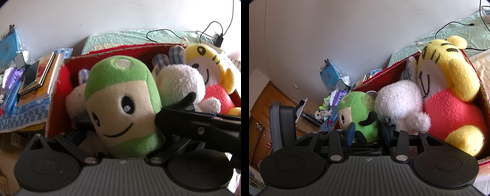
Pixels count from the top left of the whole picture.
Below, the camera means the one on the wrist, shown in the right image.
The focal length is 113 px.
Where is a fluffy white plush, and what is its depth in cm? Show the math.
Location: (399, 102)
Edge pixels: (378, 119), (422, 102)
Apparent span = √((422 − 378)² + (119 − 102)²) = 47 px
Real span ≈ 6.0 cm
Distance = focal length × real span ÷ apparent span = 113 × 6.0 ÷ 47 = 14.4 cm
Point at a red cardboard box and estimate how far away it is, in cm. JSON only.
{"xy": [381, 72], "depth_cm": 24.4}
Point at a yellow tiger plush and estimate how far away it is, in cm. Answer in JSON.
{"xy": [445, 68], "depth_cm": 9.7}
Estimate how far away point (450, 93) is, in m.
0.10
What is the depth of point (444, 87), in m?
0.10
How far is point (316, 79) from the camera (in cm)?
109.5
